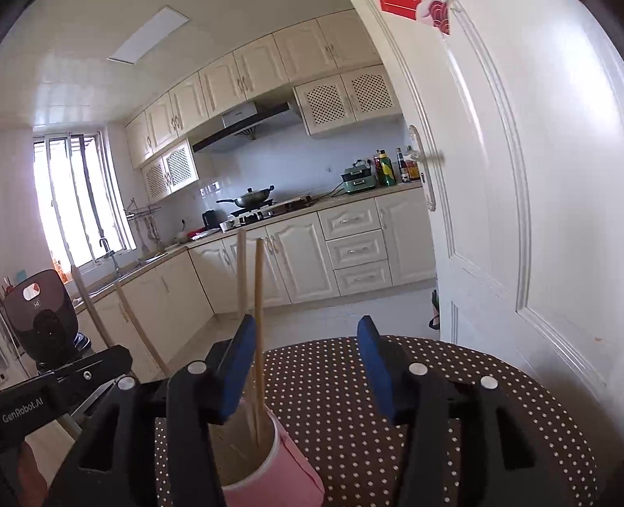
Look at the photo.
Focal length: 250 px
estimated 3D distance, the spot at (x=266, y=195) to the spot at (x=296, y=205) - 26.8 cm
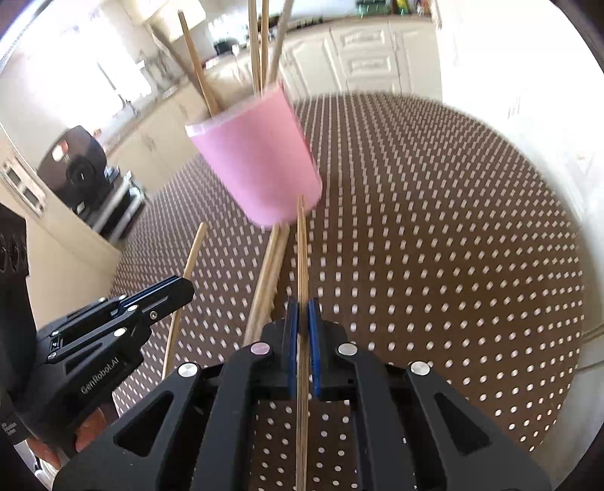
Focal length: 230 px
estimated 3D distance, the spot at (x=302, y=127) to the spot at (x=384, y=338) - 26.7 cm
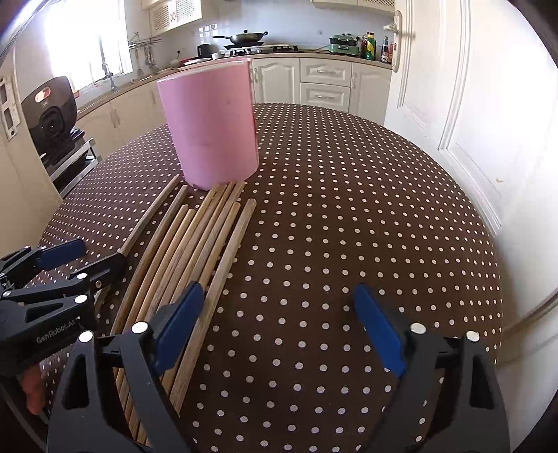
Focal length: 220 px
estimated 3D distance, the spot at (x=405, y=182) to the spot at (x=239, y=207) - 15.9 cm
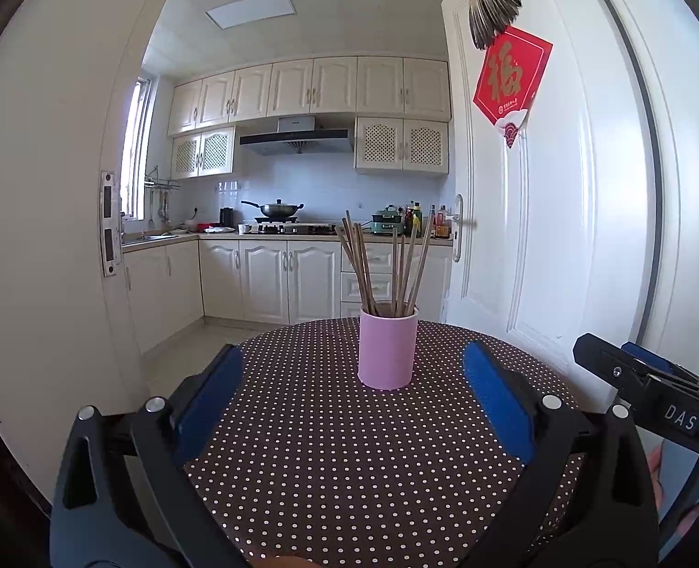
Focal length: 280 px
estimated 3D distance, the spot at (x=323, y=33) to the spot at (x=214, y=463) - 212.9 cm
